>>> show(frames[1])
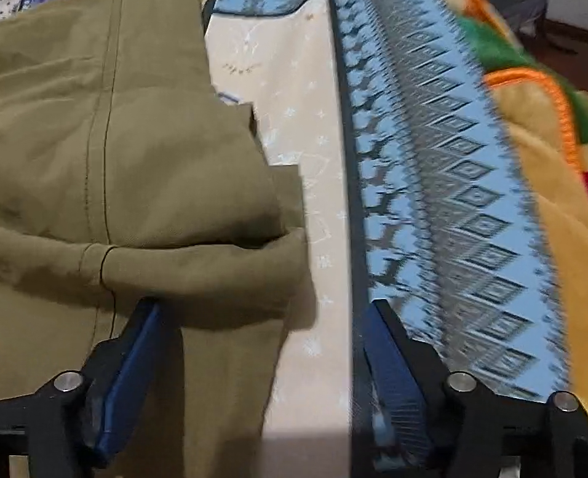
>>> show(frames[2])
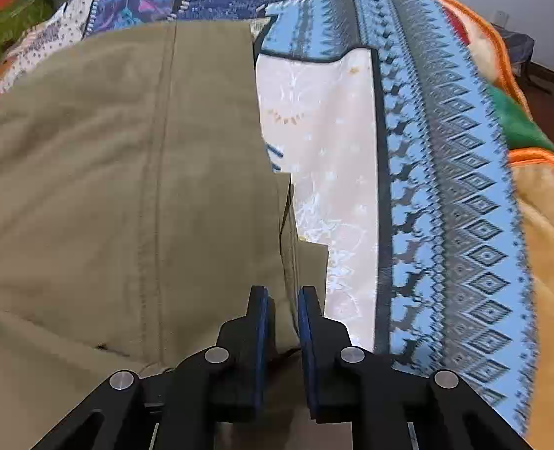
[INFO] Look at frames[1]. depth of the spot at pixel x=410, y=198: 160 millimetres
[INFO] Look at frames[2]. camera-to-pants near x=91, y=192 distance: 133 millimetres
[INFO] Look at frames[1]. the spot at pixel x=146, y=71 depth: 184 millimetres
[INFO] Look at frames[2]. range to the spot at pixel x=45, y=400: 83 millimetres
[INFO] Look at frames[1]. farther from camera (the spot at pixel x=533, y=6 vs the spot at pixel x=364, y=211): the spot at pixel x=533, y=6
